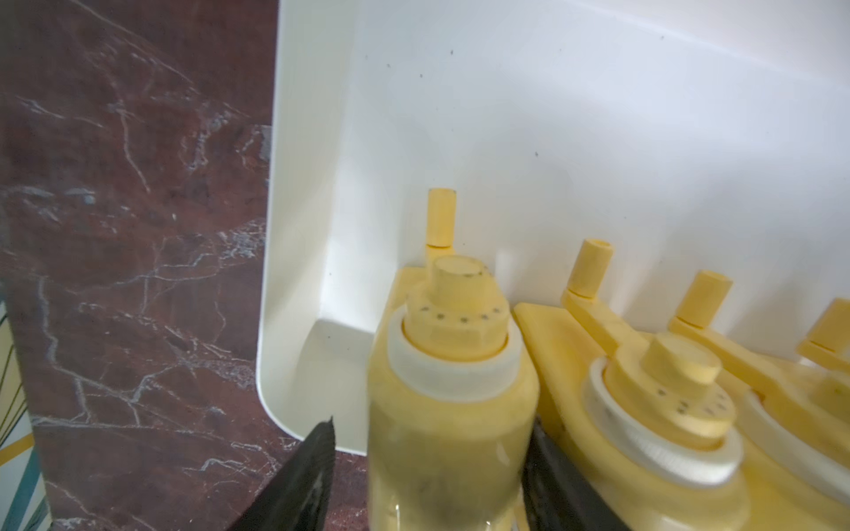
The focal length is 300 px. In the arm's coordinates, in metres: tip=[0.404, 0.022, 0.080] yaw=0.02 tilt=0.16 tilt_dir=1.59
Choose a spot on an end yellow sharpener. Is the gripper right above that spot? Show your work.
End yellow sharpener: pixel (451, 413)
Where the gripper would land: (424, 433)
Error right in the image: about 0.006 m
Error up in the image: about 0.029 m
Image right, in the arm's axes = (cos(yaw), sin(yaw)) = (cos(0.02), sin(0.02)) = (1.000, 0.020)
Image up, in the arm's axes = (-sin(yaw), cos(yaw)) = (-0.020, 1.000)
Move = error right * image right + error up * image up = 0.006 * (1.000, 0.020) + 0.029 * (-0.020, 1.000) = (0.005, 0.029) m
Target = tip + move = (0.404, 0.022) + (0.005, 0.029) = (0.409, 0.051) m
Distance to move = sqrt(0.005^2 + 0.029^2) = 0.029 m
Lined up (within 0.02 m)? 0.029 >= 0.02, so no
